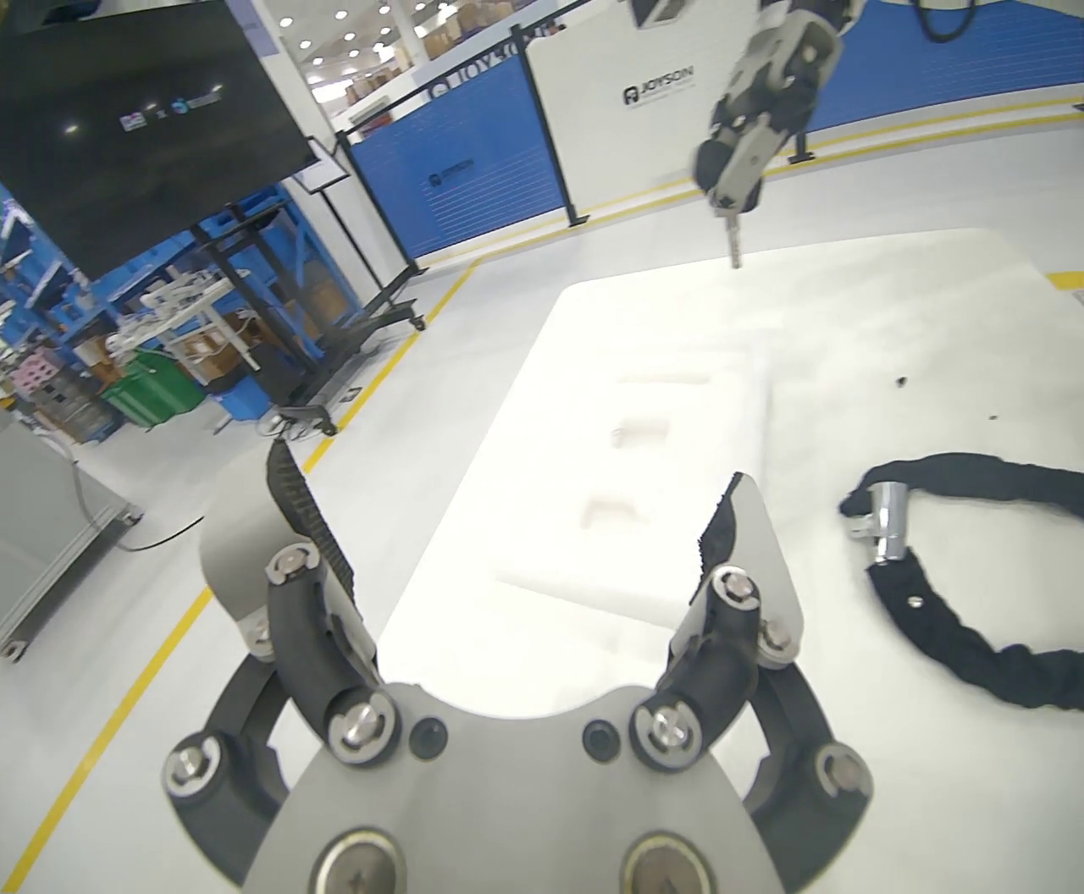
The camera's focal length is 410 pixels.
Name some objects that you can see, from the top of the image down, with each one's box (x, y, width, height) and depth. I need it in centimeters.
- white barrier panel: [528, 0, 229, 210], 239.3 cm
- brown cardboard box: [456, 3, 28, 32], 272.8 cm
- brown cardboard box: [423, 26, 29, 33], 297.1 cm
- blue barrier panel: [352, 58, 210, 199], 285.9 cm
- black monitor stand: [190, 201, 235, 205], 218.2 cm
- brown cardboard box: [285, 274, 65, 67], 290.4 cm
- brown cardboard box: [180, 330, 64, 51], 248.1 cm
- brown cardboard box: [74, 335, 50, 51], 363.8 cm
- green plastic bin: [102, 352, 103, 76], 342.2 cm
- blue plastic bin: [213, 377, 59, 45], 256.2 cm

